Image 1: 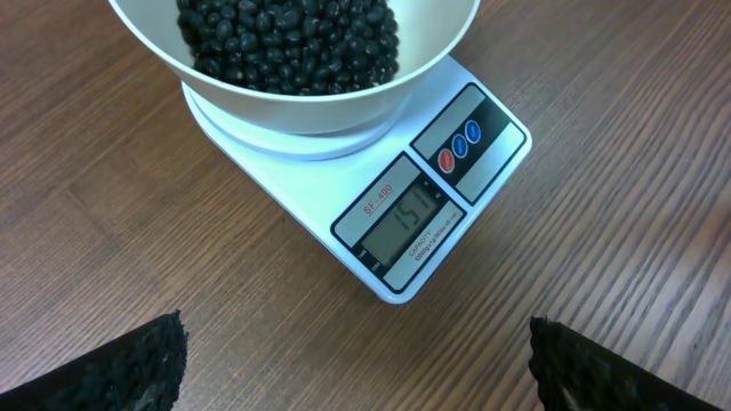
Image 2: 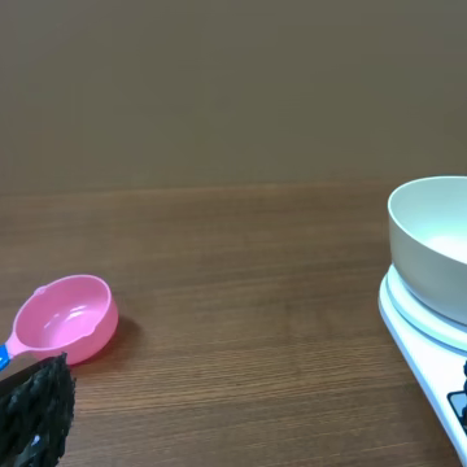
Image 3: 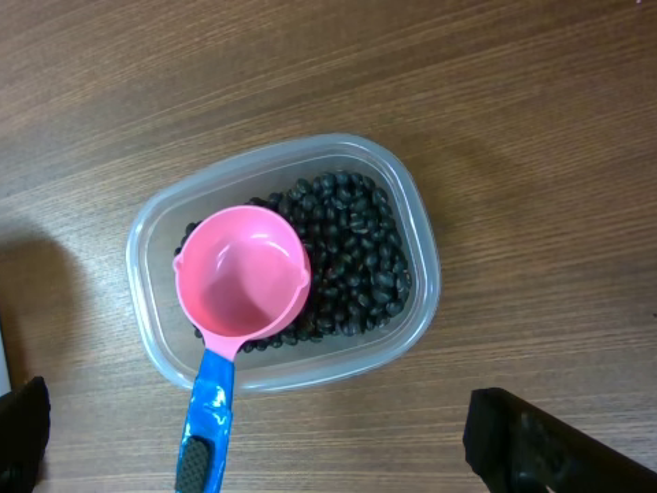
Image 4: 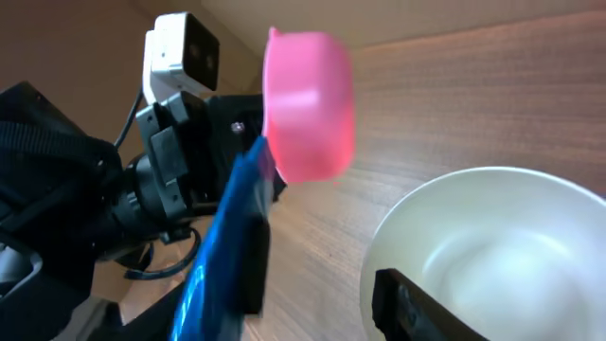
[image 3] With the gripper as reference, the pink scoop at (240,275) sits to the left.
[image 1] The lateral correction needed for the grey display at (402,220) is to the right.
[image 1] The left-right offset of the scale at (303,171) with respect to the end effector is 3.6 centimetres to the left.
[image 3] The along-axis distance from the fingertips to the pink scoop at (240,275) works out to 16.2 centimetres.
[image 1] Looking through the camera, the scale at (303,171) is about 21.6 centimetres away.
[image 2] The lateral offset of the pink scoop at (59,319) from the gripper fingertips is 18.2 centimetres to the left.
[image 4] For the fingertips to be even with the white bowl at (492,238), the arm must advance 13.2 centimetres.
